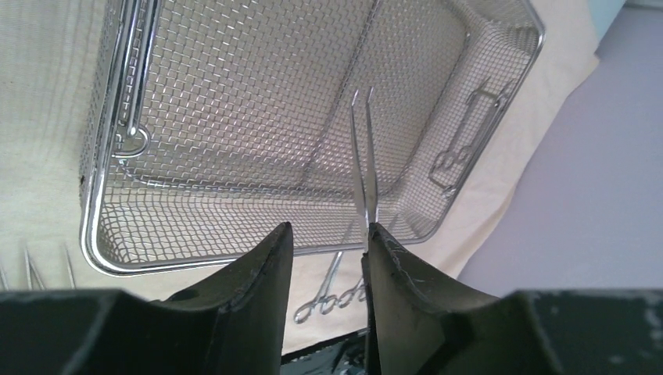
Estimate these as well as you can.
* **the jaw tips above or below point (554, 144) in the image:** below
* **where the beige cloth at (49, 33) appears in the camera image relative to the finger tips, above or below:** above
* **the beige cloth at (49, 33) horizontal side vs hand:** left
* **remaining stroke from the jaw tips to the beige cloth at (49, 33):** 0.076 m
